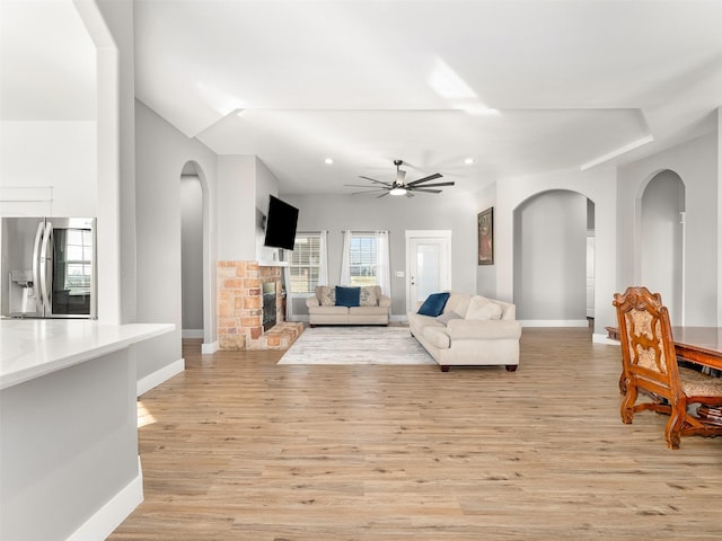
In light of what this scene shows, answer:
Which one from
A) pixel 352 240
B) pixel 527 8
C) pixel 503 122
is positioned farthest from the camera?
pixel 352 240

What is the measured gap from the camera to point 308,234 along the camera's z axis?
905 centimetres

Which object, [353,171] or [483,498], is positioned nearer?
[483,498]

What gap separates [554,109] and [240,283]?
14.8 ft

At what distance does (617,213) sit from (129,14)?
21.6 ft

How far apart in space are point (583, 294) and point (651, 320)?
5.88 meters

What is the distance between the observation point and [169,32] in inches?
106

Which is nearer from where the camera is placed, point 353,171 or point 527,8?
point 527,8

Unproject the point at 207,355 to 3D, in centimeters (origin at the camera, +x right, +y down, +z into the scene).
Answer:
(-209, 116, 542)

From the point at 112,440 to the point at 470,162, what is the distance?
19.4ft

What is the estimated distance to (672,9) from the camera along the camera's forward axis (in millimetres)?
2477

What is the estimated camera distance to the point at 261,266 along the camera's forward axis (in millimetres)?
6105

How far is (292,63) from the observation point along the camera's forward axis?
10.0 feet

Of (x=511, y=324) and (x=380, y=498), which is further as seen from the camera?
(x=511, y=324)

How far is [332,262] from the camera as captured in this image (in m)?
9.11

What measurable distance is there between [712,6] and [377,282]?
23.6ft

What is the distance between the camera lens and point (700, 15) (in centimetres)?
251

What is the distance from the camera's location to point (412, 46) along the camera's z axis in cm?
283

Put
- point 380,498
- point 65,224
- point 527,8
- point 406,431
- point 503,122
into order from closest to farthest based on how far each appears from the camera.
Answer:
point 380,498
point 527,8
point 406,431
point 65,224
point 503,122

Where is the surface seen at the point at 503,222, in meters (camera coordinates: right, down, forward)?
(2.68, -0.90, 7.50)

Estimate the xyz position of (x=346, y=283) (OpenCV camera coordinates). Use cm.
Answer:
(-32, 29, 904)

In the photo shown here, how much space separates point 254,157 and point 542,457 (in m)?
5.16

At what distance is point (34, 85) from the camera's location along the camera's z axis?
3.33 meters
